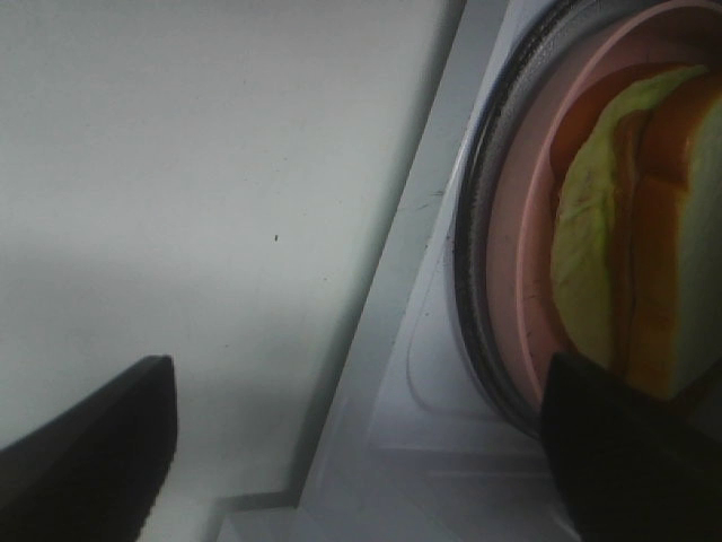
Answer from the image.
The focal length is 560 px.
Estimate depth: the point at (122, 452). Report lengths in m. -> 0.093 metres
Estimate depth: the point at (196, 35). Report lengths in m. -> 0.214 metres
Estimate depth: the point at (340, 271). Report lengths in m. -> 0.268 metres
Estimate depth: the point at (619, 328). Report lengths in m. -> 0.272 metres
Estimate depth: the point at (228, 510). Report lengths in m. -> 0.261 metres
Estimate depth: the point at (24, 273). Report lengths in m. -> 0.199 metres
